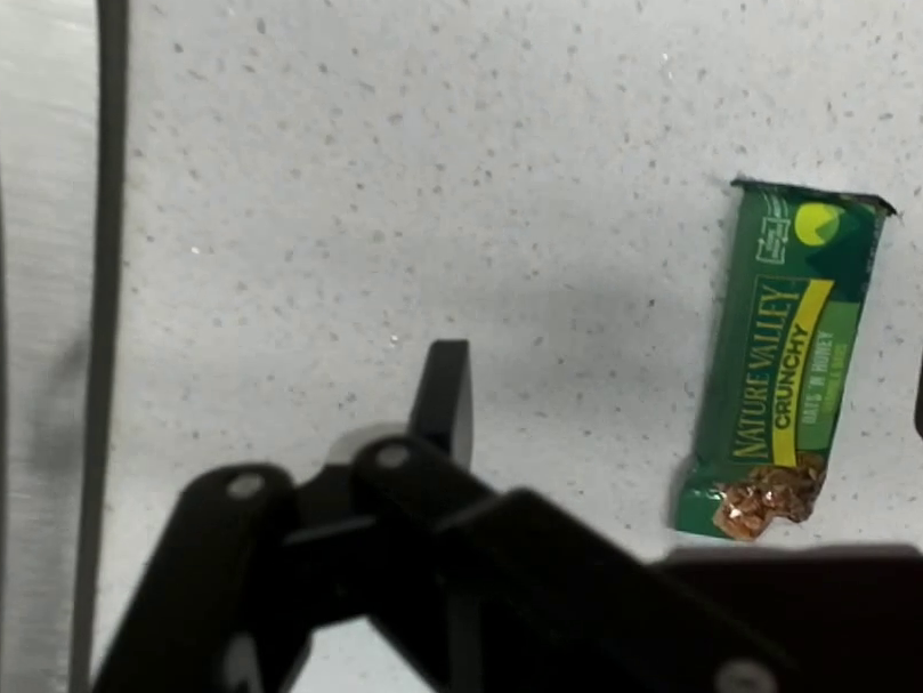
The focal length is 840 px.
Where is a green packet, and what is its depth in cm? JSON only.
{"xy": [807, 234], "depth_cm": 28.4}
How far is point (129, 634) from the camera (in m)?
0.09
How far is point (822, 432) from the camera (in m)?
0.30
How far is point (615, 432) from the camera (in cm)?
30.5
